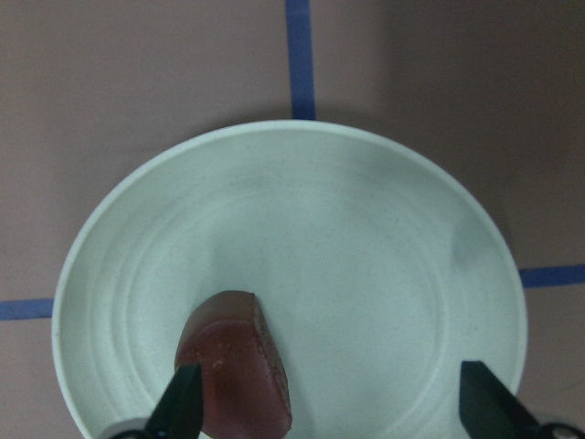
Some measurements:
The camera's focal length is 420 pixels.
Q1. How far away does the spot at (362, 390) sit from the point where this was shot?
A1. 20.9 centimeters

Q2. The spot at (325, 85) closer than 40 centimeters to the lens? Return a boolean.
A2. true

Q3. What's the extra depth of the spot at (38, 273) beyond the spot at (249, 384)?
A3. 2.9 centimeters

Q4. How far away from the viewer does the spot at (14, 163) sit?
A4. 18.2 centimeters

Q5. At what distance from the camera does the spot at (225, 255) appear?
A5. 19.0 centimeters

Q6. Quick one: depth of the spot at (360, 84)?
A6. 17.6 centimeters

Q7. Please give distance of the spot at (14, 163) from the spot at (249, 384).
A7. 13.7 centimeters

